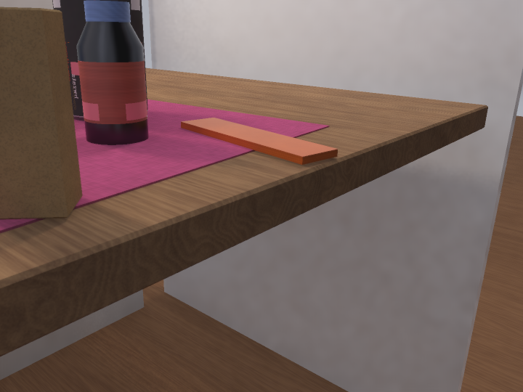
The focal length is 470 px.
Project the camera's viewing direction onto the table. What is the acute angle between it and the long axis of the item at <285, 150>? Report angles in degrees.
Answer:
42
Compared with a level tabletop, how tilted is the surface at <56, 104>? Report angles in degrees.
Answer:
89
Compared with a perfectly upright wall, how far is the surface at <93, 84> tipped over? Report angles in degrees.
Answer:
0
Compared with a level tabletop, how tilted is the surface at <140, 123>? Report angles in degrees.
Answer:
89
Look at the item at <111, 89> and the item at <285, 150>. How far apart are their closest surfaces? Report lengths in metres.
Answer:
0.036
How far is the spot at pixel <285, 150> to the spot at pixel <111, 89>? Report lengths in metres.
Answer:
0.127
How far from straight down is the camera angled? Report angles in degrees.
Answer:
70
